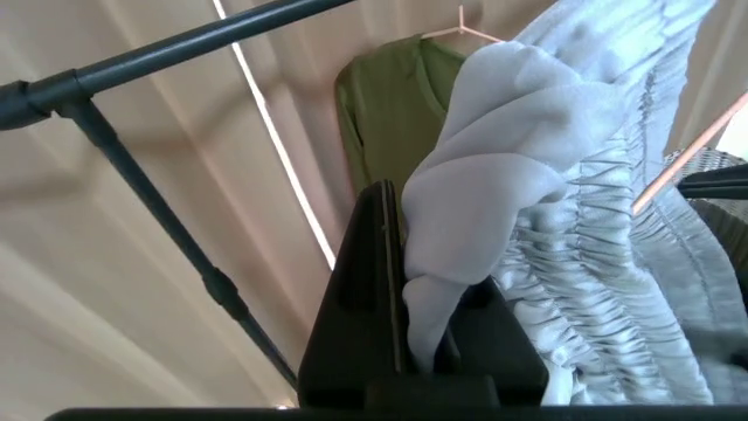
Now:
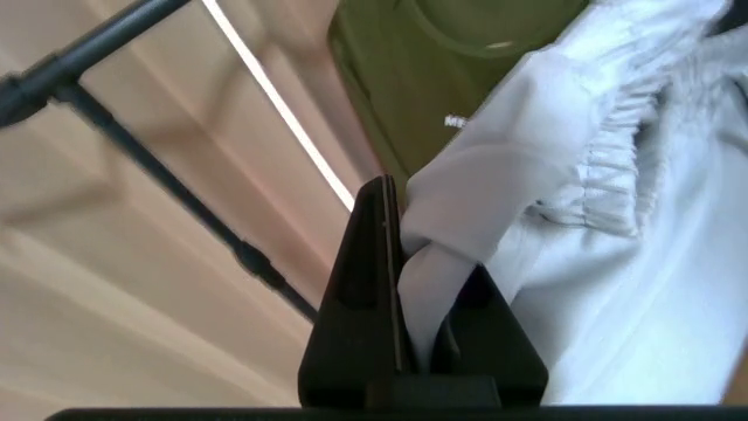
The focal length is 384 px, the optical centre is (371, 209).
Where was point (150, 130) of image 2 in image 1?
[136, 137]
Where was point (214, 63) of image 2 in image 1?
[221, 88]
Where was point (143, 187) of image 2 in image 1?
[115, 189]
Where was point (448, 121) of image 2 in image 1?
hidden
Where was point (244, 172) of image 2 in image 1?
[224, 192]
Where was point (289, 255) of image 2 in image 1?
[247, 276]
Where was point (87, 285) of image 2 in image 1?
[26, 277]
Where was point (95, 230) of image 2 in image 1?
[51, 222]
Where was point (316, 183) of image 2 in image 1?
[291, 214]
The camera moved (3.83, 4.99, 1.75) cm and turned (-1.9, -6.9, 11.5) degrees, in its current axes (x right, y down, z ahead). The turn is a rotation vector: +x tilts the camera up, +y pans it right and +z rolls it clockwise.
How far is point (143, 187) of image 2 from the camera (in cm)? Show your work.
Same point in image 1: (115, 189)
Lens distortion: small
Without the rotation = (115, 189) rotated by (1.9, 6.9, -11.5) degrees = (177, 222)
Disparity in y = 222 - 187 = 35 px
Pixels from centre = 222 - 209 = 13 px
Depth = (focal length × move down - pixels from centre × move ahead) / disparity = (384 × 4.99 - 13 × 1.75) / 35 = (1916.16 - 22.75) / 35 = 1893.41 / 35 = 54.1 cm
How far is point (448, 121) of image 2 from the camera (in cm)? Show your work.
Same point in image 1: hidden, so can't triangulate
Depth by eye ≈ 58.8 cm
